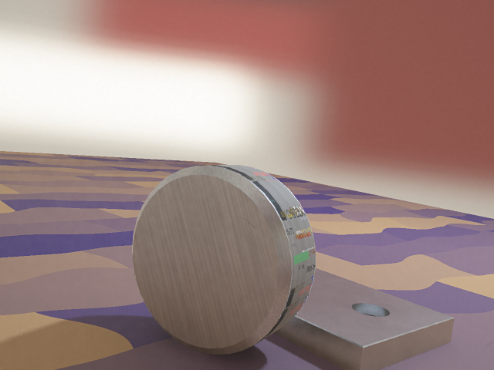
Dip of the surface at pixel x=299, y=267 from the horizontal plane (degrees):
81
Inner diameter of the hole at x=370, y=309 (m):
0.020
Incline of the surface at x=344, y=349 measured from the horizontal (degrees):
90
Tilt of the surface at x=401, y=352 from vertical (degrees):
0
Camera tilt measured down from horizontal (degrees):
6
